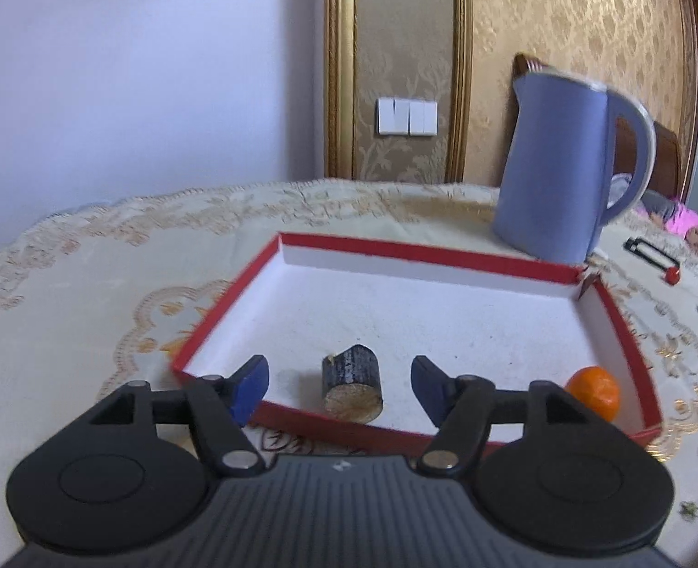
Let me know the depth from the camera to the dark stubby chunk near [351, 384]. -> 0.172 m
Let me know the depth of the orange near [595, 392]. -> 0.163 m
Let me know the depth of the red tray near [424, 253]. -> 0.306 m
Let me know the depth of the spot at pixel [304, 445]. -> 0.178 m
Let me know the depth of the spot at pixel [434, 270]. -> 0.309 m
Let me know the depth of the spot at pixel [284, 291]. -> 0.299 m
